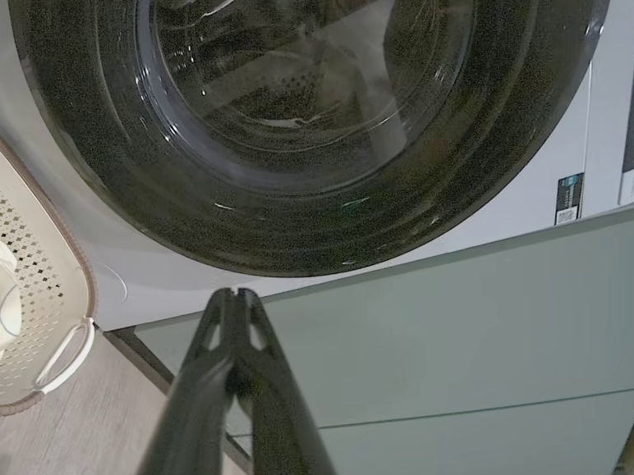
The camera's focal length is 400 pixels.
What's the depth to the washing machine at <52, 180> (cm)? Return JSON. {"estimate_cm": 45}
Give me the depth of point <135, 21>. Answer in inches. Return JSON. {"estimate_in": 14}
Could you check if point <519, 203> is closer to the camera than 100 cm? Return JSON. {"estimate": true}
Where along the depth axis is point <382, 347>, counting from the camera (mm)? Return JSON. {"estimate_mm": 703}
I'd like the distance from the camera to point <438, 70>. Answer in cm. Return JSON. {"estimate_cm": 41}
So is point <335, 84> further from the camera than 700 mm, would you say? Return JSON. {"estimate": false}
